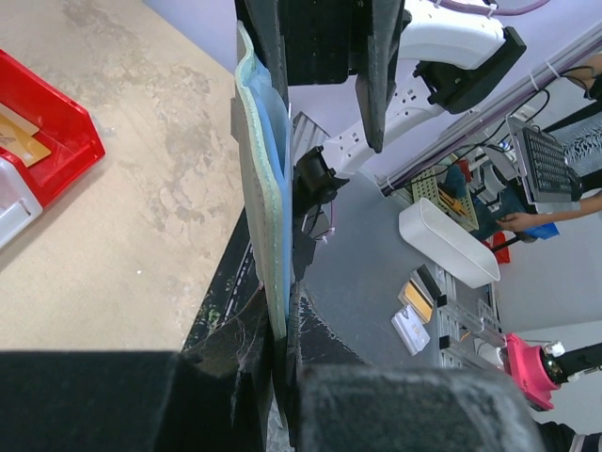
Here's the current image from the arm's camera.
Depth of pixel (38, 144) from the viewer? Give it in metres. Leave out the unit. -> 0.48
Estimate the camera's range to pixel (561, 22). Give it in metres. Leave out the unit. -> 0.69
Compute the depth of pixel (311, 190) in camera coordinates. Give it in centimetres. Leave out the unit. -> 64
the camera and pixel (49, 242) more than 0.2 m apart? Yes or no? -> yes
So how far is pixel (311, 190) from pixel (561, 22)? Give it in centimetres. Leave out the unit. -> 58
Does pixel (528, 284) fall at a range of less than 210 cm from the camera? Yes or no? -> no
